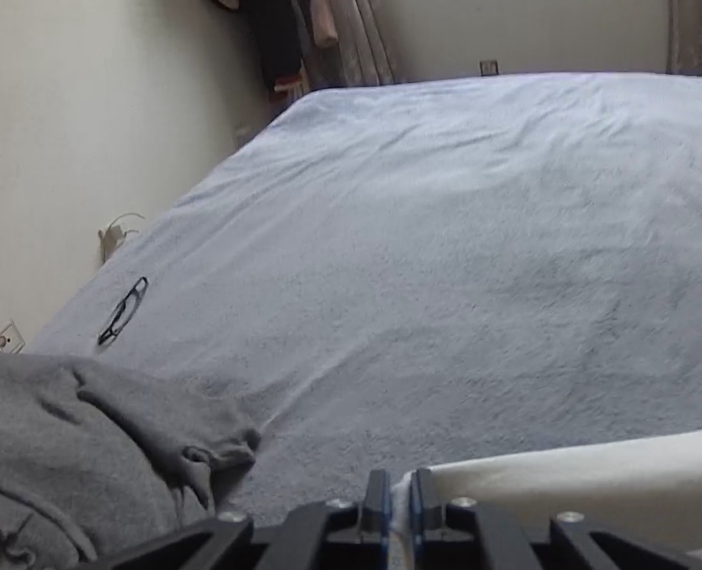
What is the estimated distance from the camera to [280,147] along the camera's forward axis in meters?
1.066

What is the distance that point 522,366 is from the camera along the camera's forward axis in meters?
0.338

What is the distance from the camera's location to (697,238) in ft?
1.370

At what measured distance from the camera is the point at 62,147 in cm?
131.4

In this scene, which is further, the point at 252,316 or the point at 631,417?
the point at 252,316

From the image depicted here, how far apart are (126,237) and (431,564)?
1667 mm

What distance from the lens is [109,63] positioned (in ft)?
4.756

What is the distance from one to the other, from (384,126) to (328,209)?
1.333ft

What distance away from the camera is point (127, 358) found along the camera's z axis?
0.500 meters

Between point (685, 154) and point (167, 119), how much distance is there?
170.8 centimetres

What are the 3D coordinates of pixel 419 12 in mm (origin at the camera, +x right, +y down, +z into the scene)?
(292, -1333, 2094)

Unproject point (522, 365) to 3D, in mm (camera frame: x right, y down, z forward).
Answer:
(125, 57, 340)

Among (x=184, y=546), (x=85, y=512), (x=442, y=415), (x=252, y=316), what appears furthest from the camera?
(x=252, y=316)

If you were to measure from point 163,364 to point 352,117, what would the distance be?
843mm

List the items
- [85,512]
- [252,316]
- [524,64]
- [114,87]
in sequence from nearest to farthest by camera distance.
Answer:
[85,512] < [252,316] < [114,87] < [524,64]

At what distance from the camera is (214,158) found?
1.980 m

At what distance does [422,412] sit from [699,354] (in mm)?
215

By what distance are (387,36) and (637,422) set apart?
229.1 cm

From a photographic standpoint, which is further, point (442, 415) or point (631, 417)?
point (442, 415)

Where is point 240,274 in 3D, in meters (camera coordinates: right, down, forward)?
(-0.135, -0.015, 0.593)

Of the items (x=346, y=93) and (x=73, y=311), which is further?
(x=346, y=93)

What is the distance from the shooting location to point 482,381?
1.108 ft

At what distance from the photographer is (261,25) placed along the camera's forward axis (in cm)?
203.2
